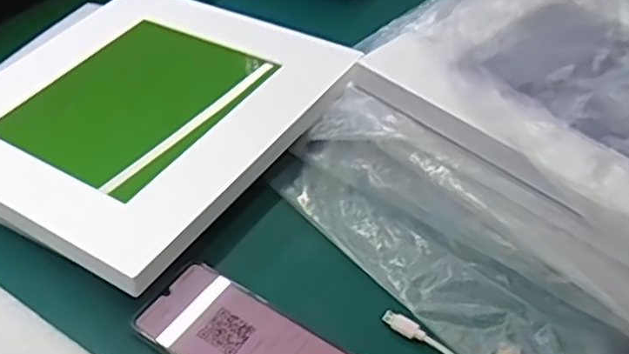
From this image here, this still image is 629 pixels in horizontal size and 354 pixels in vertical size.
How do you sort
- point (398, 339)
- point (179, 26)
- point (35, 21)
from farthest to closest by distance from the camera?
point (35, 21)
point (179, 26)
point (398, 339)

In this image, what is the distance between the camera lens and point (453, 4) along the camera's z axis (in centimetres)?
58.3

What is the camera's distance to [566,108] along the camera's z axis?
53.0 cm

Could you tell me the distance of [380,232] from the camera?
51.7cm

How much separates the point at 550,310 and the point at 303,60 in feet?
0.938

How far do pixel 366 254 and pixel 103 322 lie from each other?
0.191 metres

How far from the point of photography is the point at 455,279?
0.485 metres

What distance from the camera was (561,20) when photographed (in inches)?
23.16

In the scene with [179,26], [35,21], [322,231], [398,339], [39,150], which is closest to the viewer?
[398,339]

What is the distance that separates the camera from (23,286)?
1.424 ft

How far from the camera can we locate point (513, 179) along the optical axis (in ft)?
1.680

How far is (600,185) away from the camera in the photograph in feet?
1.478

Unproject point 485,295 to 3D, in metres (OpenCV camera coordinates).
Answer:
(0.107, 0.079, 0.477)

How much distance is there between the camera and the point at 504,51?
536mm

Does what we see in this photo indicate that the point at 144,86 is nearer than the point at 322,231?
No

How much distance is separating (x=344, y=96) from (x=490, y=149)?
12.0 centimetres

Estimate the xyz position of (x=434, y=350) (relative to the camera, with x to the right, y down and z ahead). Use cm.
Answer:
(7.3, 11.1, 45.2)

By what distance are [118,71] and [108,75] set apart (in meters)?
0.012

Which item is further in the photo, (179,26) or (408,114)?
(179,26)

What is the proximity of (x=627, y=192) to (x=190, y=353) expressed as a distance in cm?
27.1

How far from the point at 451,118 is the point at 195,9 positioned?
263 mm

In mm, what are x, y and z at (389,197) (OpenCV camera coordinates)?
(51, 17, 535)

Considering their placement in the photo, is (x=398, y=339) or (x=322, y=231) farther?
(x=322, y=231)
